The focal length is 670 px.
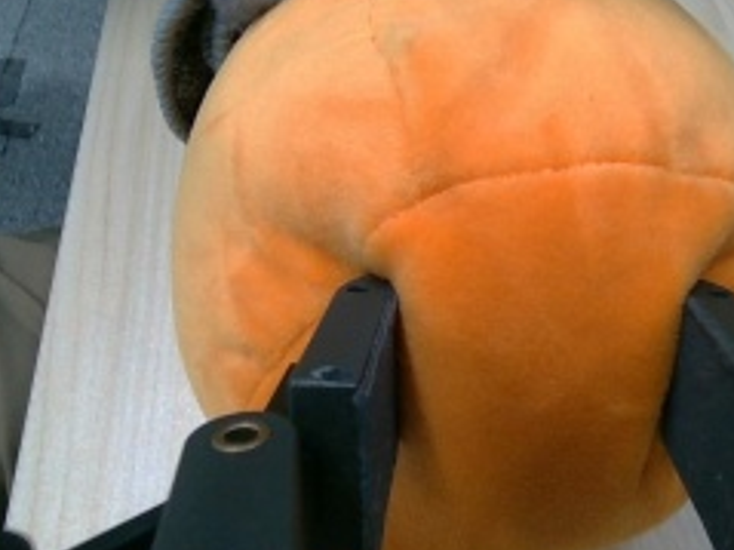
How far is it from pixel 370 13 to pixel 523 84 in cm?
2.3

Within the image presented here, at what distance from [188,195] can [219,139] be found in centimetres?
1.1

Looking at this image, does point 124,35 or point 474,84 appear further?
point 124,35

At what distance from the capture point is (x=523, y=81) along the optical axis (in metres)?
0.081

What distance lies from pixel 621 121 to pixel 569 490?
0.050 m

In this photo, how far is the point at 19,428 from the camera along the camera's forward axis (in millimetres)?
284

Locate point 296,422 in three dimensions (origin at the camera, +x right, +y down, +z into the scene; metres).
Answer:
(-0.007, 0.015, 0.070)

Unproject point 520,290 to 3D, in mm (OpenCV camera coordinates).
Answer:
(19, 2, 80)

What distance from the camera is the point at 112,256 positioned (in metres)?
0.210

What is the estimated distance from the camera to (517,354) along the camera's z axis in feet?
0.269

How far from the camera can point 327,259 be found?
3.59 inches

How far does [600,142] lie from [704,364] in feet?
0.097

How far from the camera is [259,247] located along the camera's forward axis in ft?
0.310

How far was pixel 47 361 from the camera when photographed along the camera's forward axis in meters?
0.190

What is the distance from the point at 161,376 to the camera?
0.604 ft

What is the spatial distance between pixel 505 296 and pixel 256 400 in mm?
40

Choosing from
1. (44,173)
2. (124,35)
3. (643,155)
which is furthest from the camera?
(44,173)

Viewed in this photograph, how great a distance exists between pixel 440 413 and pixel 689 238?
0.128 ft

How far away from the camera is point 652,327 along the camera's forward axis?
8.2 cm

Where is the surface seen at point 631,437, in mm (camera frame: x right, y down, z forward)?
(36, 22, 87)

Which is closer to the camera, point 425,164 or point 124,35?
point 425,164

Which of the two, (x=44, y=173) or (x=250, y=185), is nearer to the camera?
(x=250, y=185)

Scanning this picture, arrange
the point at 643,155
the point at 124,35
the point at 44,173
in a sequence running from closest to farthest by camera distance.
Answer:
the point at 643,155 < the point at 124,35 < the point at 44,173
